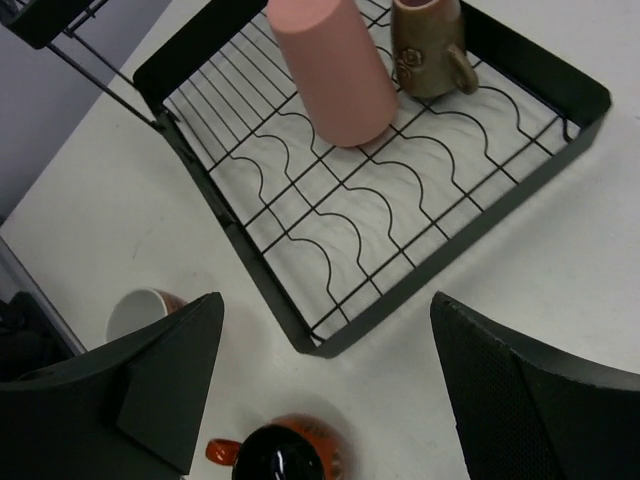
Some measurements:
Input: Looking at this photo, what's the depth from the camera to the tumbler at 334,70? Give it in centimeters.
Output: 28.9cm
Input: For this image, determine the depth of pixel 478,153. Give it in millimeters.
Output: 335mm
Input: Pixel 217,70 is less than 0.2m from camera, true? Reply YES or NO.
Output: NO
